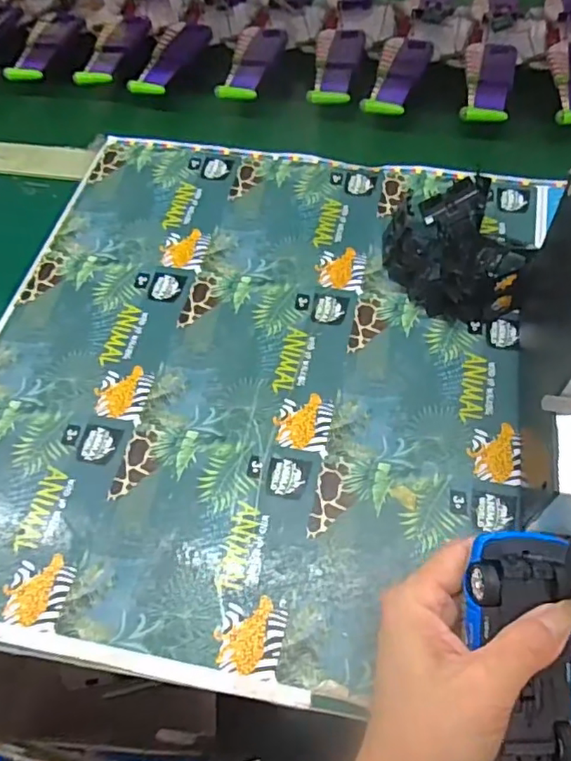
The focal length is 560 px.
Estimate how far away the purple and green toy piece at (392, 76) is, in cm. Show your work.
Edge pixels: (413, 38), (382, 115)
Physical size ≈ 8.4 cm
Size in pixels = √((413 - 382)² + (115 - 38)²) = 83 px
Depth = focal length × physical size / size in pixels = 560 × 8.4 / 83 = 56.7 cm
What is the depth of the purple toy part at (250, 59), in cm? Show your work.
Edge pixels: (268, 28), (235, 100)
Physical size ≈ 8.3 cm
Size in pixels = √((268 - 235)² + (100 - 28)²) = 79 px
Depth = focal length × physical size / size in pixels = 560 × 8.3 / 79 = 58.8 cm
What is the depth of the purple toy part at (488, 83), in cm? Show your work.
Edge pixels: (491, 44), (485, 123)
Physical size ≈ 7.9 cm
Size in pixels = √((491 - 485)² + (123 - 44)²) = 79 px
Depth = focal length × physical size / size in pixels = 560 × 7.9 / 79 = 56.0 cm
